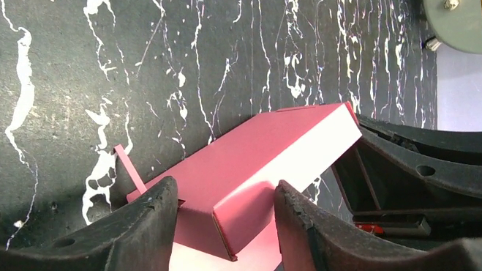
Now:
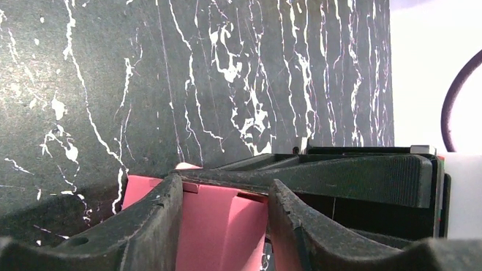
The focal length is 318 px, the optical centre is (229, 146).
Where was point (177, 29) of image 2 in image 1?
[262, 48]
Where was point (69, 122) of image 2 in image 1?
[186, 91]
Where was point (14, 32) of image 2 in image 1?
[168, 24]
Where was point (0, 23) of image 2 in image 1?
[162, 17]
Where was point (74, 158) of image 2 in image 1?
[184, 116]
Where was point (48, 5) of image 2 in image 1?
[188, 12]
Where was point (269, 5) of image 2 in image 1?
[330, 47]
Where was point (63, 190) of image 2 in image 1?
[173, 136]
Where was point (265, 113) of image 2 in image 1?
hidden
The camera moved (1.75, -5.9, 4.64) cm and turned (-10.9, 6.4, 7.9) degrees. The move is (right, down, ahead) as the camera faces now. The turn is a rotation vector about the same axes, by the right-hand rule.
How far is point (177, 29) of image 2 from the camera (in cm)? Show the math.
Match in image 1: (262, 48)
Lens distortion: small
Without the rotation = (262, 48) rotated by (10.9, -6.4, -7.9) degrees = (208, -24)
Parallax in y = -24 − 29 = -53 px
Pixels from centre = -24 − 146 = -170 px
Depth = (focal length × move down − pixels from centre × move ahead) / parallax = (318 × (-5.9) − (-170) × 4.64) / (-53) = (-1876.2 − (-788.8)) / (-53) = -1087.4 / (-53) = 20.5 cm
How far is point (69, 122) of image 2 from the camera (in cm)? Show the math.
Match in image 1: (186, 91)
Lens distortion: small
Without the rotation = (186, 91) rotated by (10.9, -6.4, -7.9) degrees = (134, 33)
Parallax in y = 33 − 122 = -89 px
Pixels from centre = 33 − 146 = -113 px
Depth = (focal length × move down − pixels from centre × move ahead) / parallax = (318 × (-5.9) − (-113) × 4.64) / (-89) = (-1876.2 − (-524.32)) / (-89) = -1351.88 / (-89) = 15.2 cm
